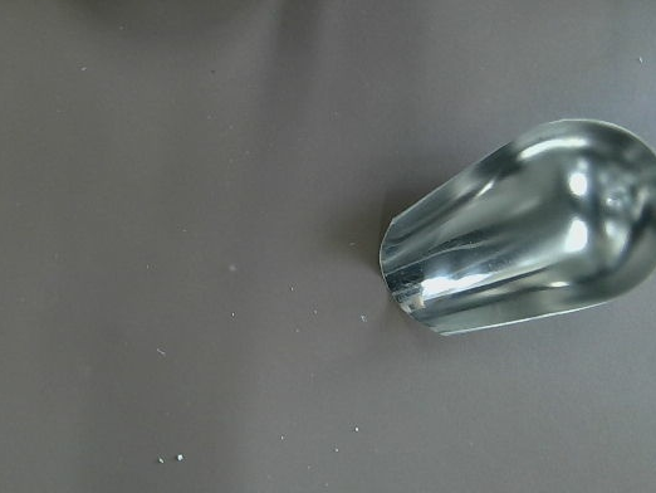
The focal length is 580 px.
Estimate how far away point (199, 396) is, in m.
0.337
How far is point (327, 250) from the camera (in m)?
0.341
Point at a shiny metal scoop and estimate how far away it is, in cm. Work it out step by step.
Pixel: (543, 228)
Endpoints: (506, 145), (541, 315)
Apparent size = sqrt((541 - 506)^2 + (315 - 145)^2) = 174 px
Real size: about 9.4 cm
Depth = focal length * real size / apparent size = 580 * 9.4 / 174 = 31.3 cm
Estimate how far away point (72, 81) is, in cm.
35.1
